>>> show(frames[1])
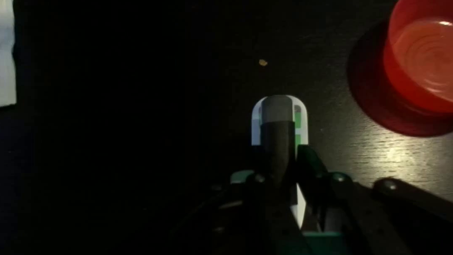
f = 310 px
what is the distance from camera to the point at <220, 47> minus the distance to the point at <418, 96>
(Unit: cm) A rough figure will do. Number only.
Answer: 6
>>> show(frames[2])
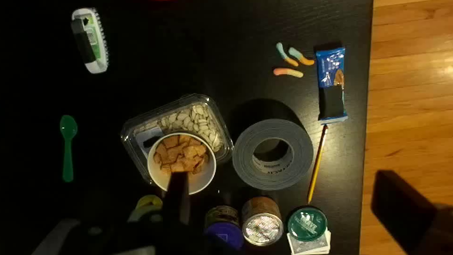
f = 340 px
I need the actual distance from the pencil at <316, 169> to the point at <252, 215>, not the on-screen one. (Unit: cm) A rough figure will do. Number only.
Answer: 17
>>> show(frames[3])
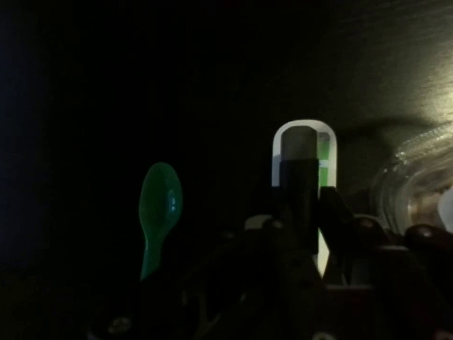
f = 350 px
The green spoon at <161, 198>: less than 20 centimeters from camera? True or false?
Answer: false
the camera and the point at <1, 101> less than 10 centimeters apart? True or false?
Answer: false
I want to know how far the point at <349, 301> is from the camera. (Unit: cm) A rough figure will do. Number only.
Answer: 9
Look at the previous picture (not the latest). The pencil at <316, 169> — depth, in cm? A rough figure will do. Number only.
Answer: 72
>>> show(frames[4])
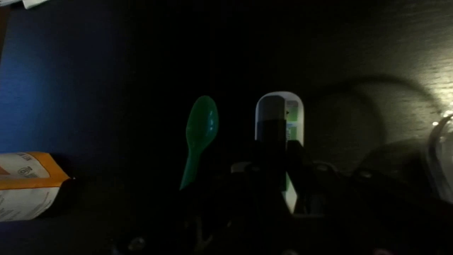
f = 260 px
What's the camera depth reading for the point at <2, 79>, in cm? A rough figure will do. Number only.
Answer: 37
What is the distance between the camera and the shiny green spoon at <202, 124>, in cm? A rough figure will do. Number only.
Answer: 25
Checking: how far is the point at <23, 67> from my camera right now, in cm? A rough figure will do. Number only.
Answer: 36
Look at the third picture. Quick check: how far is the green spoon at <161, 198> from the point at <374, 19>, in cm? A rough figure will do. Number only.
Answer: 19
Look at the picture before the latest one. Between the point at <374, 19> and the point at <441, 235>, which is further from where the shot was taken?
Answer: point at <374, 19>
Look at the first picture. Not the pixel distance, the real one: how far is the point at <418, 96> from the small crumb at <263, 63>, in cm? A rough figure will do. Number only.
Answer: 14
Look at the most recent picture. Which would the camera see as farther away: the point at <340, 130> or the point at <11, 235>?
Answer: point at <11, 235>
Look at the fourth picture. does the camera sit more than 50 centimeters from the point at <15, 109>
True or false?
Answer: false
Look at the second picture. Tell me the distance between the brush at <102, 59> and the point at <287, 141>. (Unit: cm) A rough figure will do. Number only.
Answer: 36
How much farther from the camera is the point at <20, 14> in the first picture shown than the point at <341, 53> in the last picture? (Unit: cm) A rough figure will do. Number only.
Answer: 12
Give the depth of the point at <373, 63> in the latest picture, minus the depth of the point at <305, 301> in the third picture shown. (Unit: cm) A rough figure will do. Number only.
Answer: 14
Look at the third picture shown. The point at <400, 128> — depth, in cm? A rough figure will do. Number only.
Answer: 22
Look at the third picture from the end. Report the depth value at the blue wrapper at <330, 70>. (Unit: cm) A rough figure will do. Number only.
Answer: 63
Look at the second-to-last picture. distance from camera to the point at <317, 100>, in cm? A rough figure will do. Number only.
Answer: 24
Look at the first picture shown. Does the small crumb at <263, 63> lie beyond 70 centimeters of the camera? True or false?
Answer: false
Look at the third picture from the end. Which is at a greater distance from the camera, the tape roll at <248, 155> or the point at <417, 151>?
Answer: point at <417, 151>
